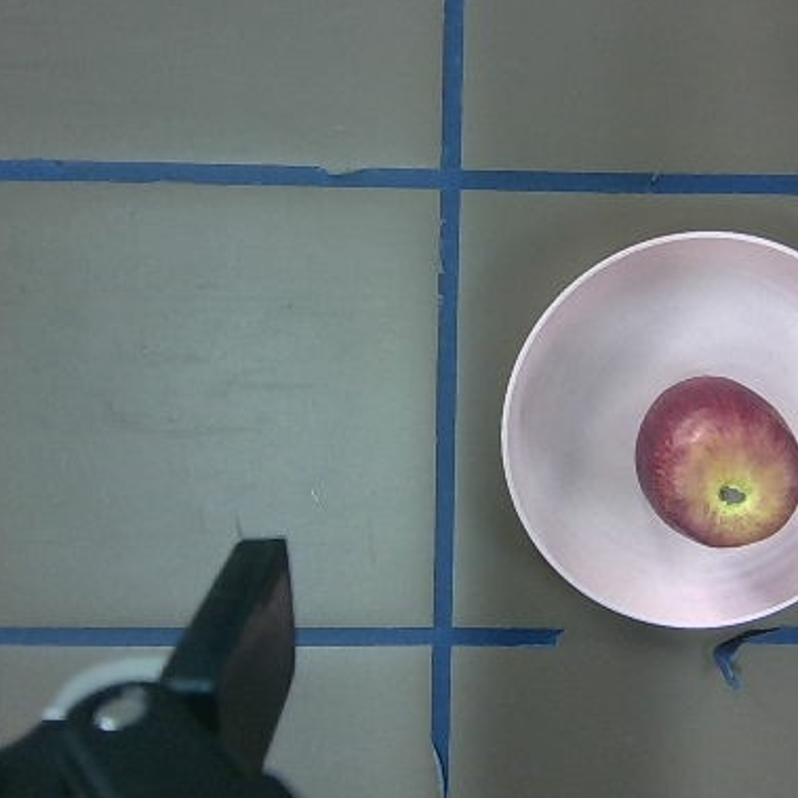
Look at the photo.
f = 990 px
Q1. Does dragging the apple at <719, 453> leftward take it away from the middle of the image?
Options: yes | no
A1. no

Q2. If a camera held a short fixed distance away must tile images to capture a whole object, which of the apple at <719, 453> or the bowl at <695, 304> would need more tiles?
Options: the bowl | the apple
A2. the bowl

